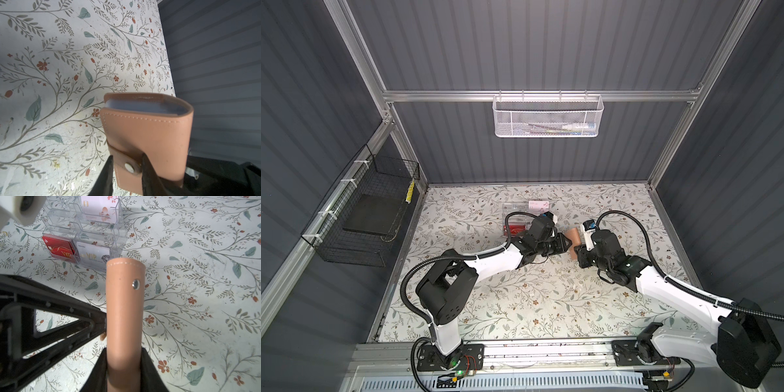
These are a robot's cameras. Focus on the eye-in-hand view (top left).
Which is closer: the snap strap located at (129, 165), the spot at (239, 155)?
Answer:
The snap strap located at (129, 165)
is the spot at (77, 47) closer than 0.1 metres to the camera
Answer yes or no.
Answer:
No
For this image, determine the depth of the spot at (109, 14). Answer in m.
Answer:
About 0.264 metres
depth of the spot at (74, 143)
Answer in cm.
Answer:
About 17.3 centimetres
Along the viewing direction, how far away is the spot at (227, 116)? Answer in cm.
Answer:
About 45.8 centimetres
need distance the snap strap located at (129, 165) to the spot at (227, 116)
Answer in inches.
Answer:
About 21.0 inches
